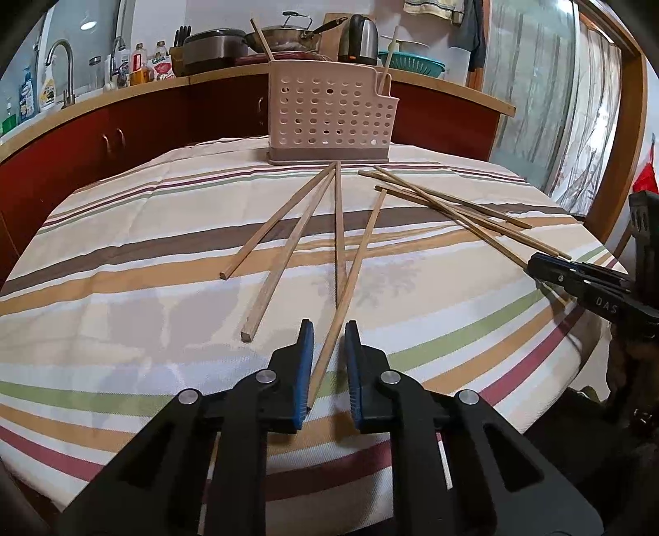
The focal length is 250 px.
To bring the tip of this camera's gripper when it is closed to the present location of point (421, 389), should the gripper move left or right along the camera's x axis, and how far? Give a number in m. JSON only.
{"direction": "right", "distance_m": 0.028}

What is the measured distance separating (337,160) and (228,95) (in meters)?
0.676

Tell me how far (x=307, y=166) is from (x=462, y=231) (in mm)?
208

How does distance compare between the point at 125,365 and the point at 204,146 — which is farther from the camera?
the point at 204,146

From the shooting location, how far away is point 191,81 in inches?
25.51

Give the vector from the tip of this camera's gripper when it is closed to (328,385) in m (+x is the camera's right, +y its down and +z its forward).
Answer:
(0.000, 0.020, -0.023)

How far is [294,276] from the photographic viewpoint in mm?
160

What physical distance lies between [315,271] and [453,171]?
0.350 meters

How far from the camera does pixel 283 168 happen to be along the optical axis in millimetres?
303

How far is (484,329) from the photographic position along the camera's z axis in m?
0.136

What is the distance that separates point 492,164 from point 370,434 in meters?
0.662

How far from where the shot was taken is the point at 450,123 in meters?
0.611

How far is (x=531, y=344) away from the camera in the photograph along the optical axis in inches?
4.95

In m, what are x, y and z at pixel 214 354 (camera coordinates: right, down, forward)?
(-0.058, 0.044, 0.113)

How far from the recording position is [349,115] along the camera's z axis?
0.960 ft

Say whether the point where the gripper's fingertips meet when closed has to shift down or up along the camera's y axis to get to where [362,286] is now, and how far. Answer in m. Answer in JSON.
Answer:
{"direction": "up", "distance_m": 0.022}

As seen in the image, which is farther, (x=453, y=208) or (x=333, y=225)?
(x=453, y=208)

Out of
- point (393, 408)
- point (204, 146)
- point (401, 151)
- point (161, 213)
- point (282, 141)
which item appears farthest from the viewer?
point (204, 146)

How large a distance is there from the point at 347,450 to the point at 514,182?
0.572m

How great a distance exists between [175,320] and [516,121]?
1.779 m

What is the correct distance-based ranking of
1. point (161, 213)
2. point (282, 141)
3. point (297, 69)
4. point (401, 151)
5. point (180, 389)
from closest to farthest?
point (180, 389)
point (161, 213)
point (297, 69)
point (282, 141)
point (401, 151)

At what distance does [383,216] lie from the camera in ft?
0.745

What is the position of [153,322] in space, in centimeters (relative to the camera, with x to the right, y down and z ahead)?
(-10.3, 3.3, 12.0)

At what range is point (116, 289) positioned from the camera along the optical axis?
133 millimetres

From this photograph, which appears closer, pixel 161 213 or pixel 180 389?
pixel 180 389

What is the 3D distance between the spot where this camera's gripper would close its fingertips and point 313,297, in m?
0.026

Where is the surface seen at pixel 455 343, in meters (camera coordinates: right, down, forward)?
(0.072, 0.045, 0.128)
